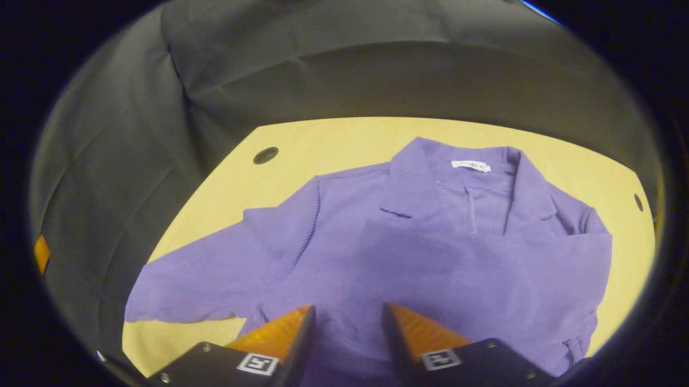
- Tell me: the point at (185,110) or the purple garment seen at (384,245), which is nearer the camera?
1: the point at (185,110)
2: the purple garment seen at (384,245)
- 2
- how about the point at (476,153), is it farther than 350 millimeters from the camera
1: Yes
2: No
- 2
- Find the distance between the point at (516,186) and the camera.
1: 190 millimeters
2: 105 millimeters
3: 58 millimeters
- 1
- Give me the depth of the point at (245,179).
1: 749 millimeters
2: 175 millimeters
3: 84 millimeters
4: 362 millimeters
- 4
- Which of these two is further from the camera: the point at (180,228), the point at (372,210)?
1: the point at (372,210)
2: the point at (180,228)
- 2
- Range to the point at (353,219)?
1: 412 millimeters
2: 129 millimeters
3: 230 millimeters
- 3
